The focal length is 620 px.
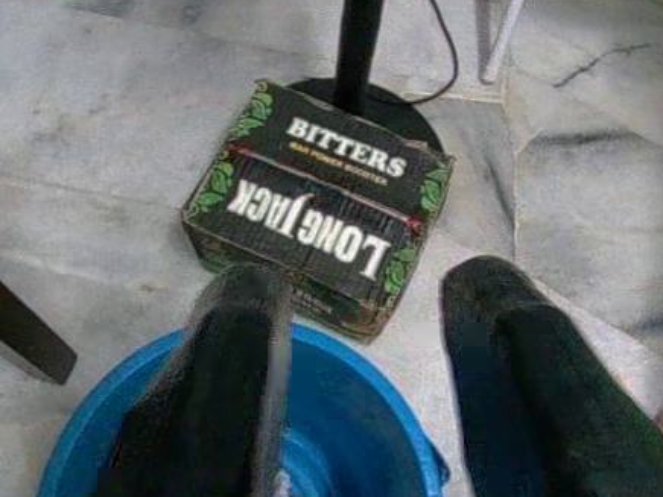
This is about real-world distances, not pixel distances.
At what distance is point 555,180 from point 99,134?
1.957ft

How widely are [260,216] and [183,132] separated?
0.831 ft

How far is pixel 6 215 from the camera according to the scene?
0.712 meters

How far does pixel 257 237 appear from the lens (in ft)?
1.925

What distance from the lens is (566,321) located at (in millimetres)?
74

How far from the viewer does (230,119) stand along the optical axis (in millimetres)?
795

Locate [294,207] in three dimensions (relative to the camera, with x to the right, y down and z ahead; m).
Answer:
(-0.036, -0.040, 0.596)

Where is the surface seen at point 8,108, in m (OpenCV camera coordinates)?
(-0.416, -0.180, 0.769)

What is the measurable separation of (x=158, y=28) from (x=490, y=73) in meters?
0.467

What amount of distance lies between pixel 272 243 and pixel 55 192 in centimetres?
32.0

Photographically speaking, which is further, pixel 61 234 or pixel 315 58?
pixel 315 58

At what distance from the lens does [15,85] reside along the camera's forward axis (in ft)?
2.571

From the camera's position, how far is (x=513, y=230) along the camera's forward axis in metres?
0.772

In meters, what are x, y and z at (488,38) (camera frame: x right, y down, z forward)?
(0.230, -0.307, 0.889)

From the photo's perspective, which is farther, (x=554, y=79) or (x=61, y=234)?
(x=554, y=79)

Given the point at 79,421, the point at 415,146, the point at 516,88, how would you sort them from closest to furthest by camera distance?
the point at 79,421 → the point at 415,146 → the point at 516,88

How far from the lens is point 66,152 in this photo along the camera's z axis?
75.3cm

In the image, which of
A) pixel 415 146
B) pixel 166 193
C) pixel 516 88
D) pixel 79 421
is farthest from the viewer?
pixel 516 88

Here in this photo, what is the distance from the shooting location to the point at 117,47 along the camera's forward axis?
2.697 ft

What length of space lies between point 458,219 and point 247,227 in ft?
0.987

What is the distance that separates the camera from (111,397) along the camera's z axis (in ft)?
1.383

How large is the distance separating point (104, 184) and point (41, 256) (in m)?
0.113

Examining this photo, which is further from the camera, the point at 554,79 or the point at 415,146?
the point at 554,79
